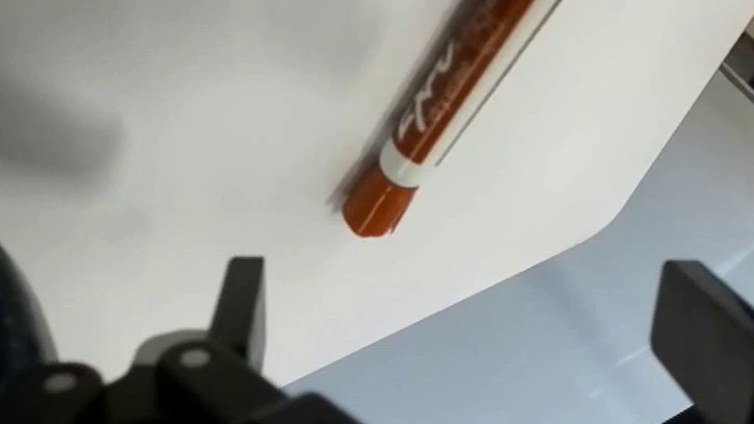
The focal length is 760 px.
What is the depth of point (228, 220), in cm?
22.3
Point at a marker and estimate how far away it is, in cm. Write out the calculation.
Location: (466, 77)
Opposite edges: (445, 45), (498, 81)
Size in pixels = √((498 - 445)² + (81 - 45)²) = 64 px
True size ≈ 1.7 cm
Distance from the camera = focal length · true size / size in pixels = 760 · 1.7 / 64 = 20.2 cm
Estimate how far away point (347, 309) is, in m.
0.324
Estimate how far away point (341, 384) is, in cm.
106.7
